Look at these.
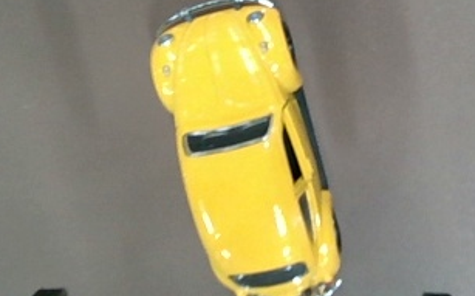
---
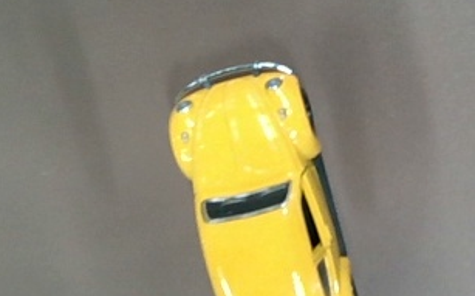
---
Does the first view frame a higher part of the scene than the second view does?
no
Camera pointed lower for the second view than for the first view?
no
